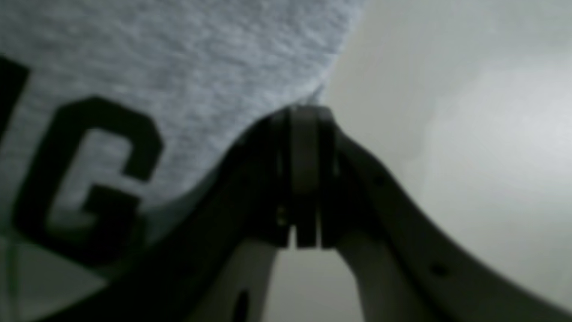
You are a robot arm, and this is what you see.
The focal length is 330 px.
Checking: how far is pixel (518, 129) from my camera right now, in inches? Return JSON.

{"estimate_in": 4.7}

How far into the scene is pixel (488, 296), counting from the camera, in inches? Return JSON.

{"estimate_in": 2.0}

Which of pixel (458, 316) and pixel (494, 116) is at the front, depth-wise? Return JSON.

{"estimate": "pixel (458, 316)"}

